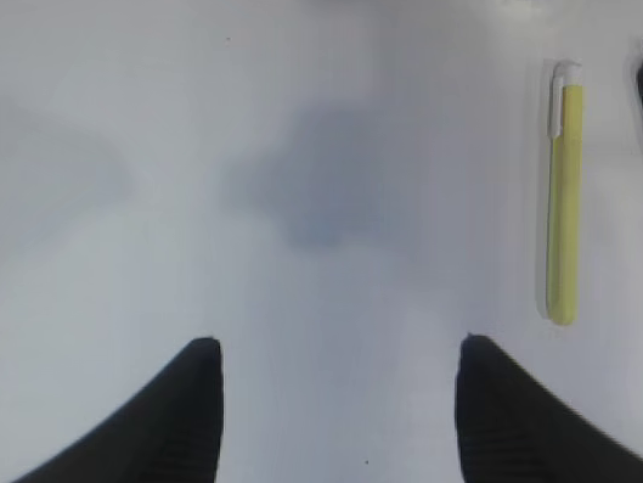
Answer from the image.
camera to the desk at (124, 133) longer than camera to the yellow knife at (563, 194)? No.
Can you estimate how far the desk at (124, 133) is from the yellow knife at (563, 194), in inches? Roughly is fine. 8 in.
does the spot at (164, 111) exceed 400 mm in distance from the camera No.
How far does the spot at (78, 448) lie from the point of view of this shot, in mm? 82 mm.
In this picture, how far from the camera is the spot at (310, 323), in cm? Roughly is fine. 27 cm.
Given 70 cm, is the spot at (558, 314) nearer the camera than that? Yes.
